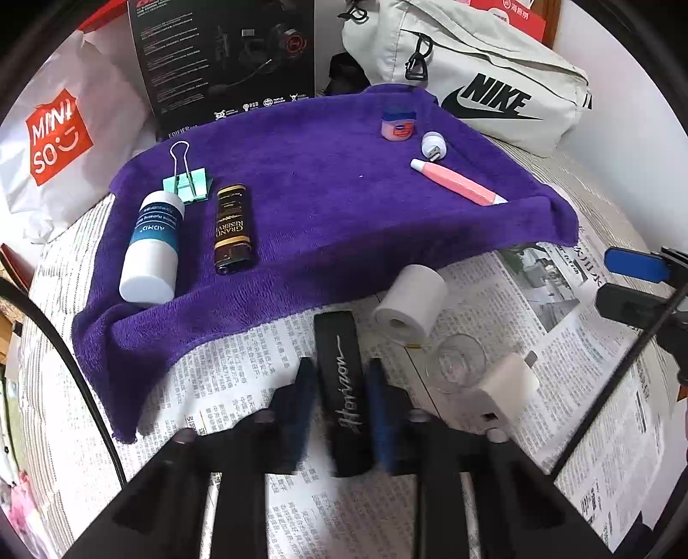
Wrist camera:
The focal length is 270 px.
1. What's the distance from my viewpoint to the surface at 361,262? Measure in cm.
12.2 cm
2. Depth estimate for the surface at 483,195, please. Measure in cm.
17.6 cm
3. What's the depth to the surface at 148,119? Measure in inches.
8.0 in
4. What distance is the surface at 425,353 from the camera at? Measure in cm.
13.2 cm
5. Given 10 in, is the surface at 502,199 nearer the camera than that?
yep
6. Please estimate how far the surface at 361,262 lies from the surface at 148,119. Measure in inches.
13.1 in
